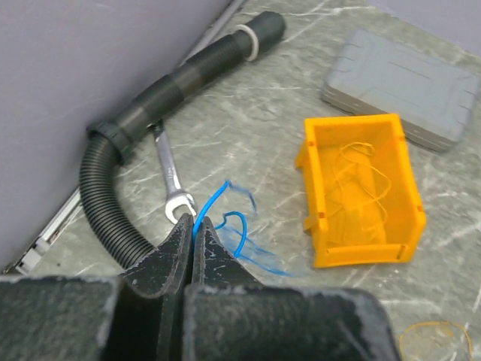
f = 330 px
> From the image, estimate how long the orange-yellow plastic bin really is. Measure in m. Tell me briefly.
Maybe 0.180 meters.
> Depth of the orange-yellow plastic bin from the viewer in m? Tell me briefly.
I'd estimate 0.440 meters.
